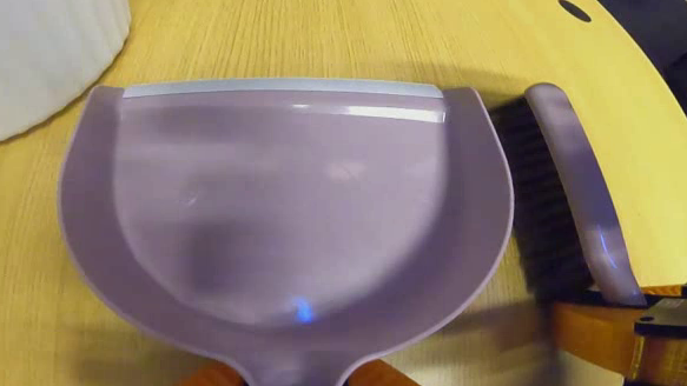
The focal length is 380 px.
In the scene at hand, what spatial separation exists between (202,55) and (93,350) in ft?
0.61

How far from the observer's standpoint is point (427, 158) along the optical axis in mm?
175

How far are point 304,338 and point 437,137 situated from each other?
4.76 inches

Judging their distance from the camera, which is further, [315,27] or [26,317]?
[315,27]

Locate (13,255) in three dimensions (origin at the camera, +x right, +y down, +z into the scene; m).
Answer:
(-0.153, 0.031, 0.124)

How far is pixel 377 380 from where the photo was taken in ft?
0.35

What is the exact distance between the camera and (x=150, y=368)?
117 mm

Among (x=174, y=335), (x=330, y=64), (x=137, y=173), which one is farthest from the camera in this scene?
(x=330, y=64)

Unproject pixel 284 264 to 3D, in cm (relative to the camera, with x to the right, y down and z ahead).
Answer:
(-2.3, 3.2, 14.6)

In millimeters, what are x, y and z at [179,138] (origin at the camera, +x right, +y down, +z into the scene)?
(-72, -29, 156)

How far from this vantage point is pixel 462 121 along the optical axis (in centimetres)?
17.7

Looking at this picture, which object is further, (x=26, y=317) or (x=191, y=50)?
(x=191, y=50)

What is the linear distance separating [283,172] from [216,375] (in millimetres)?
97

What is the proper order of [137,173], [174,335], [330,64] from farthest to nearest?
[330,64] → [137,173] → [174,335]

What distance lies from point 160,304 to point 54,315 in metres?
0.06

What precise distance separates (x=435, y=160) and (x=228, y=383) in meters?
0.14

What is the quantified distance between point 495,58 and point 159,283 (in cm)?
26.2

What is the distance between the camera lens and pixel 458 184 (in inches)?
6.60

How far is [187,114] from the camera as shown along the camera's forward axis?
6.21 inches

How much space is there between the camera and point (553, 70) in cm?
25.2

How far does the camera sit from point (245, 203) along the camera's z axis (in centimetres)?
15.3

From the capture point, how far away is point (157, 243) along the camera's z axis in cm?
13.8
